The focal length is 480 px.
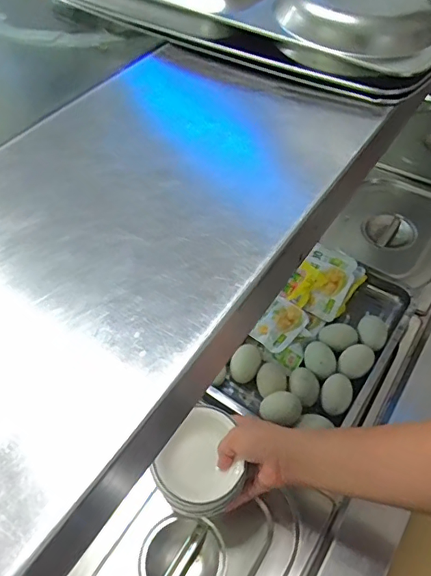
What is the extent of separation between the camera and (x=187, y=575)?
58.0cm

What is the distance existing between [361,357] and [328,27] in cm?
51.3

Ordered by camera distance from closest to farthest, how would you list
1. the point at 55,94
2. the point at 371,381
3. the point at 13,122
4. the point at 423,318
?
the point at 371,381 → the point at 423,318 → the point at 55,94 → the point at 13,122

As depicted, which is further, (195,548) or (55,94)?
(55,94)

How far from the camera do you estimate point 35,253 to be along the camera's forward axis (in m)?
0.58

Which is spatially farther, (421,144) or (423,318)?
(421,144)

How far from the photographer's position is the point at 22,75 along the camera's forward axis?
4.254 feet

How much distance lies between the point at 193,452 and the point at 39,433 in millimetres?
797

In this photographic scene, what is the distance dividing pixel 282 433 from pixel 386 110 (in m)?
0.37

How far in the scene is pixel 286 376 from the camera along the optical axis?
728mm

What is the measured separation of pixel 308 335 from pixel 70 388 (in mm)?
803

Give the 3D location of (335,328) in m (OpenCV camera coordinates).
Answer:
(0.189, 0.063, 0.750)

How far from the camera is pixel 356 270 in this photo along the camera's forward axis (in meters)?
0.80

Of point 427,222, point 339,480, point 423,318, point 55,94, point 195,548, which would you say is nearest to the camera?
point 339,480

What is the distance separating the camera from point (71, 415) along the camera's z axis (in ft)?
4.23

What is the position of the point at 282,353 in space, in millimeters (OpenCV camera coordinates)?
(103, 100, 729)

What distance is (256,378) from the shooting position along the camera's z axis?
0.71 metres

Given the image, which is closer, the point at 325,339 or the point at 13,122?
the point at 325,339

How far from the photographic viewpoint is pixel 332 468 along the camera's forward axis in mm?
482

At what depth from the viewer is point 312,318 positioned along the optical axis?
778 mm

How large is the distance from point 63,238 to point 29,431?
88.6cm

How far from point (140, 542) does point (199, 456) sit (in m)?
0.13

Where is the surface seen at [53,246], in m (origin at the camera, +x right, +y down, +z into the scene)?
(-0.191, -0.050, 0.575)
